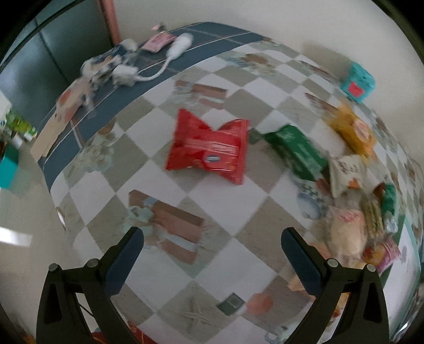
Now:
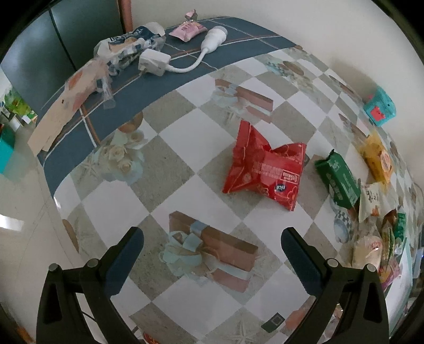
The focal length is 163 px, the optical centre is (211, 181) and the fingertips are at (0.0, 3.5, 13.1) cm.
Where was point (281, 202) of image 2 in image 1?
[225, 176]
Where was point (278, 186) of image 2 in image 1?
[210, 157]
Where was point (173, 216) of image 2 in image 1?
[132, 194]
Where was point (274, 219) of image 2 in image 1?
[221, 192]
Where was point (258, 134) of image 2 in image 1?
[193, 117]
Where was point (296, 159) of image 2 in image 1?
[232, 133]
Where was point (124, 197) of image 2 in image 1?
[99, 183]
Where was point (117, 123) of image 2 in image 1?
[97, 128]
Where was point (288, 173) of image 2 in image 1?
[221, 144]
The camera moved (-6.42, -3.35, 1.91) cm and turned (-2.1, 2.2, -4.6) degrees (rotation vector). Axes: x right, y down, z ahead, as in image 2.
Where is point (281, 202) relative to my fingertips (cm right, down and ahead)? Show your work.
Same point in image 1: (225, 176)
Lens distortion: too large to triangulate
Depth by eye ≈ 15.3 cm
Right of the camera ≈ 7.1 cm
Down from the camera ≈ 2.1 cm
Offset = (right, down, depth) - fingertips = (7.1, 2.1, 15.3) - (0.0, 3.5, 13.1) = (7.1, -1.4, 2.2) cm
Between the fingers? no
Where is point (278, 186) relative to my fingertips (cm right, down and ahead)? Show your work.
Same point in image 1: (210, 157)
Lens distortion: small
Without the rotation = (210, 157) rotated by (2.1, -2.2, 4.6) degrees = (206, 151)
Disparity in x = 206 - 278 = -72 px
Pixels from centre = 206 - 211 = -5 px
Depth = (focal length × move right - pixels from centre × move ahead) / disparity = (163 × (-6.42) - (-5) × 1.91) / (-72) = (-1046.46 - (-9.55)) / (-72) = -1036.91 / (-72) = 14.4 cm
Right of the camera ≈ 6.4 cm
Down from the camera ≈ 0.4 cm
Offset = (right, down, depth) - fingertips = (6.4, 0.4, 14.4) - (0.0, 3.5, 13.1) = (6.4, -3.1, 1.3) cm
Between the fingers? no
